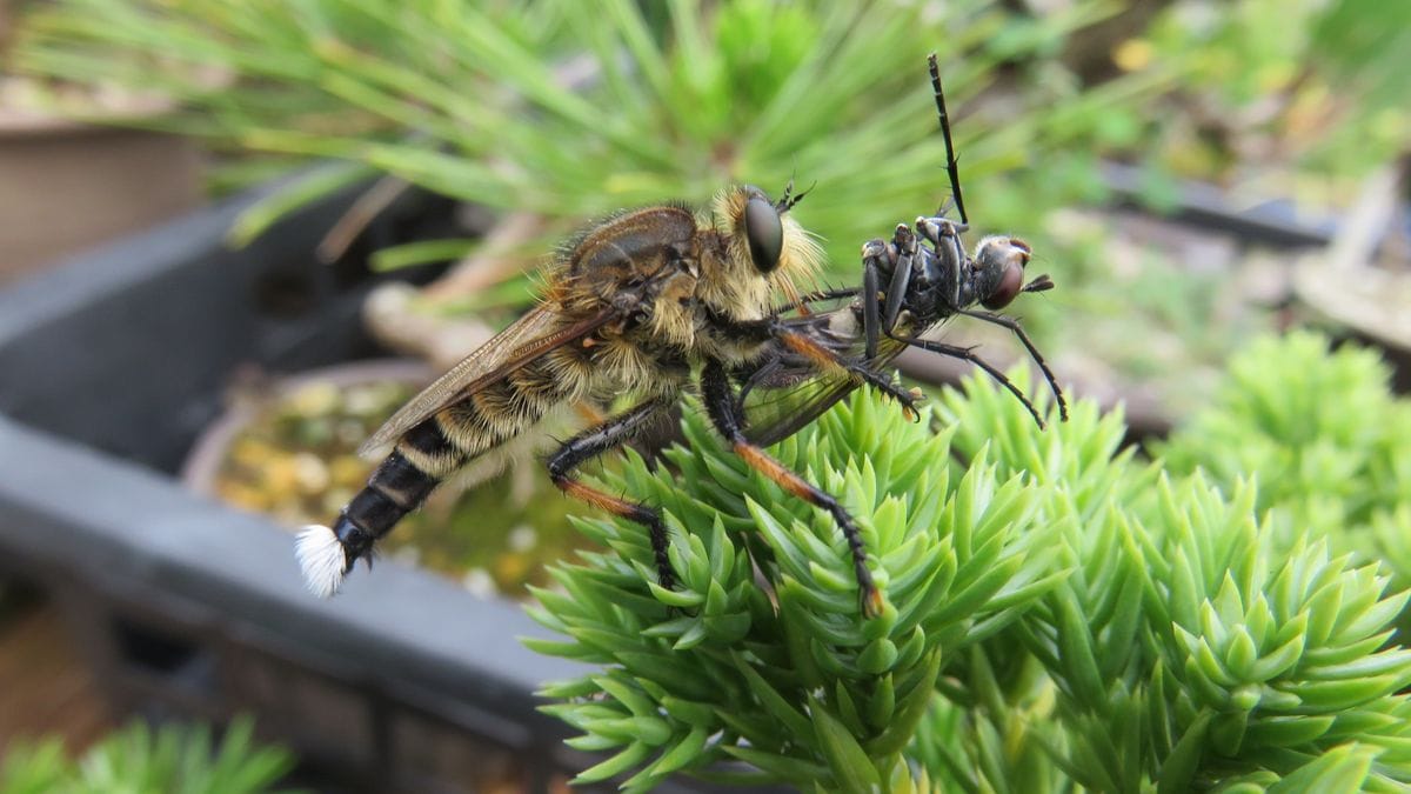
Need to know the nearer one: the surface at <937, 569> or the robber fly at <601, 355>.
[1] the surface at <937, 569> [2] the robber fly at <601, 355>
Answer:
1
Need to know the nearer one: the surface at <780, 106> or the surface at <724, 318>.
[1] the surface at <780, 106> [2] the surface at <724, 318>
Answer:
2
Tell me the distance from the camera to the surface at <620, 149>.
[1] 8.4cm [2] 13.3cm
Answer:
1
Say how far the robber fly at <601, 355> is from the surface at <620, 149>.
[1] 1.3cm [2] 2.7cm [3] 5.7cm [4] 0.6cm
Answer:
2
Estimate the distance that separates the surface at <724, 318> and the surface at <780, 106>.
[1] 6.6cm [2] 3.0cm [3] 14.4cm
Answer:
2
